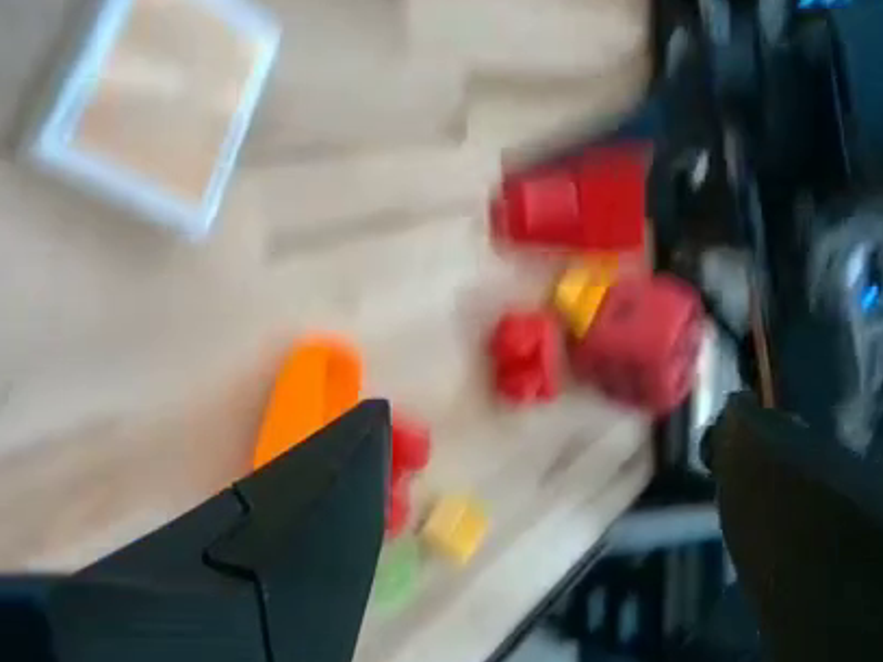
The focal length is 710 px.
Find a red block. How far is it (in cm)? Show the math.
Location: (526, 341)
Edges: (526, 311), (526, 402)
Apparent span = 402 - 311 = 91 px
Actual span ≈ 6.0 cm
Distance = focal length · actual span / apparent span = 710 · 6.0 / 91 = 46.8 cm
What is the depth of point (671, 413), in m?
0.715
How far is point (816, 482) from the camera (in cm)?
7.6
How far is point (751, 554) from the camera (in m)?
0.091
